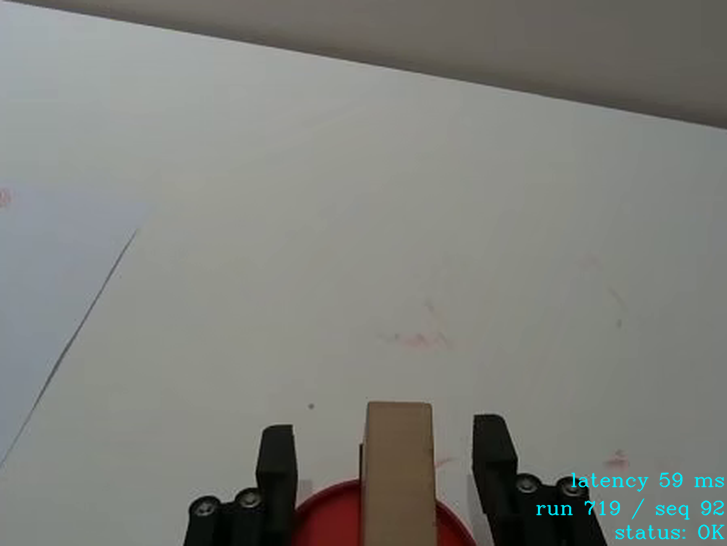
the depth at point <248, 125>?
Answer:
0.332 m
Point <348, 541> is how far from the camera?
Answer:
0.178 m
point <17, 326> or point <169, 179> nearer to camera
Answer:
point <17, 326>
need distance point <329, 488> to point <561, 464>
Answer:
0.082 m
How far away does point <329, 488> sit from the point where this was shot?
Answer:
0.188 m
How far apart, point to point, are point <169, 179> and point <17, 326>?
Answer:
0.099 m
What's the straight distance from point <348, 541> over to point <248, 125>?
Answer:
0.223 m
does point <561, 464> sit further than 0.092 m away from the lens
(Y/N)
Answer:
Y
